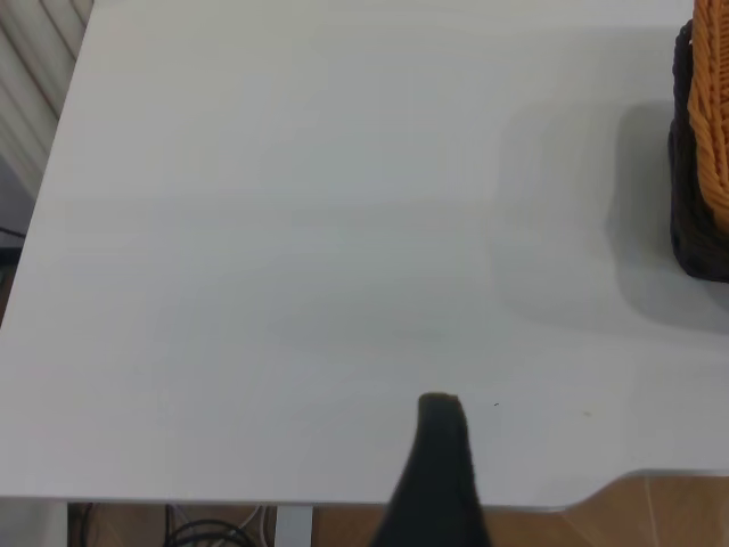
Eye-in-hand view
Report the depth value at the baskets at (697, 228).
[A] 141 millimeters
[B] 79 millimeters
[C] 250 millimeters
[D] 446 millimeters
[D]
Which of these is closer to the viewer: point (129, 481) or point (235, 236)?
[A] point (235, 236)
[B] point (129, 481)
[B]
Estimate how far the baskets at (697, 228) lies from point (92, 280) in the physical scene.
[A] 208 millimeters
[B] 429 millimeters
[B]
